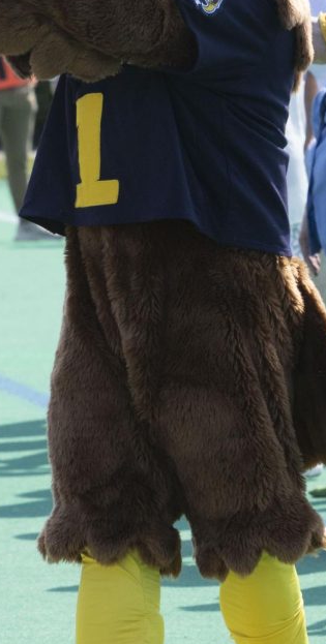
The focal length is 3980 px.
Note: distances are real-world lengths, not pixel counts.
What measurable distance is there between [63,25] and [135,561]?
1053 millimetres

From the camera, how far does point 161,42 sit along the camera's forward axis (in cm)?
718

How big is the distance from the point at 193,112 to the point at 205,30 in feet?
1.10

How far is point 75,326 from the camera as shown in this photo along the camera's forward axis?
766cm

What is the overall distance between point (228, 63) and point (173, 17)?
0.21 meters

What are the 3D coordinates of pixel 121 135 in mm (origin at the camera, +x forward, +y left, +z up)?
(7420, 77, 347)

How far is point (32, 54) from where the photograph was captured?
7.21 m

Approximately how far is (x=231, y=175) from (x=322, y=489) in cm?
544

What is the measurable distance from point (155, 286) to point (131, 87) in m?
0.38

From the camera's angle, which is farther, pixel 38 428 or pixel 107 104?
pixel 38 428

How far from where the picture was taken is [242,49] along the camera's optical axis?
24.2ft

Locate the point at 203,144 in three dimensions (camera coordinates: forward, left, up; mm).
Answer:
(7519, -76, 336)

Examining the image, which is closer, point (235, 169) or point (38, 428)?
point (235, 169)

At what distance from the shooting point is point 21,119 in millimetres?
26380

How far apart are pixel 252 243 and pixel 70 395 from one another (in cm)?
45

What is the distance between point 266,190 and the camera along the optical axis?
765 cm

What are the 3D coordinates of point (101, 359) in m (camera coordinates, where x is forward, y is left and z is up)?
(7.55, 0.12, -0.07)

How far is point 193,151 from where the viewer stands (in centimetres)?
751

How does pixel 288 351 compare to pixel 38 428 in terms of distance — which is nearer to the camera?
pixel 288 351

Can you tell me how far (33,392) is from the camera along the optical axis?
16520mm

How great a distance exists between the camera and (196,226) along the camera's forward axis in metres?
7.44
